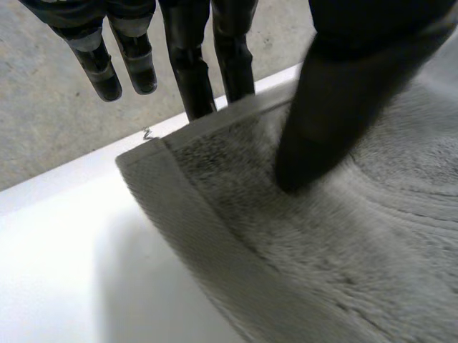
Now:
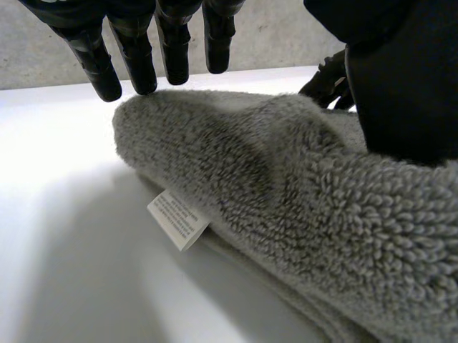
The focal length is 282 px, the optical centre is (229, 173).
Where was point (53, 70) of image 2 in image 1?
[157, 107]
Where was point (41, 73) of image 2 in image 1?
[148, 113]
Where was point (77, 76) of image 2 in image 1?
[177, 106]
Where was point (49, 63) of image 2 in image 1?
[153, 102]
